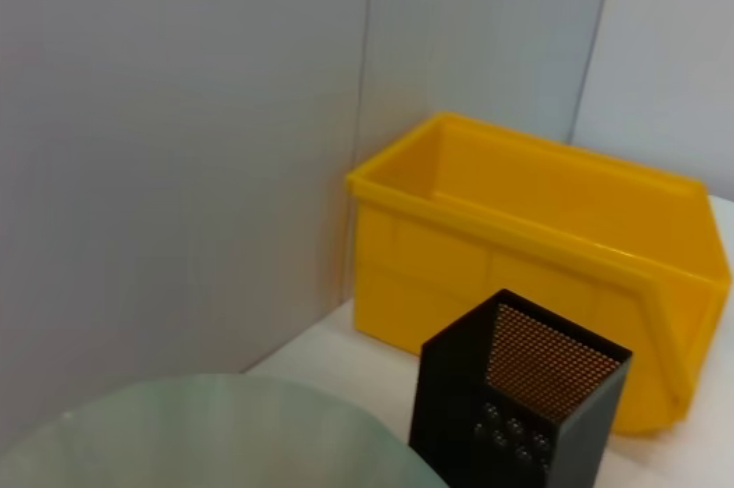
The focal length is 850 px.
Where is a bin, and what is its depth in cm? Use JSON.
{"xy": [459, 169], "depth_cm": 60.7}
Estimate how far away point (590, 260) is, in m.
0.446
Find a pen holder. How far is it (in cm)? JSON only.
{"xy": [521, 409], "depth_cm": 35.7}
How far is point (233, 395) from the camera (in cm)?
43.1
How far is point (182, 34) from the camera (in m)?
0.382
